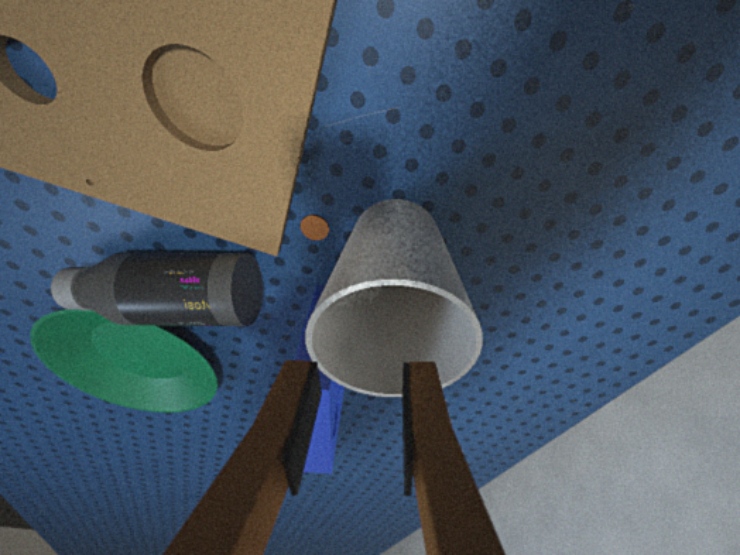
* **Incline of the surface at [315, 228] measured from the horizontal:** 0 degrees
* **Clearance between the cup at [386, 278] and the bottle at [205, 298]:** 7 cm
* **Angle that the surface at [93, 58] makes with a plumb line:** 90 degrees
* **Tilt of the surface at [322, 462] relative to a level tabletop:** 0 degrees
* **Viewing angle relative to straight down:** 38 degrees
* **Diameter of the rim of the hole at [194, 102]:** 5 cm
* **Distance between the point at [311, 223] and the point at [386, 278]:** 12 cm
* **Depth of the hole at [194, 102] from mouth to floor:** 1 cm
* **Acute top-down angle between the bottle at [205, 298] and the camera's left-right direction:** 3 degrees
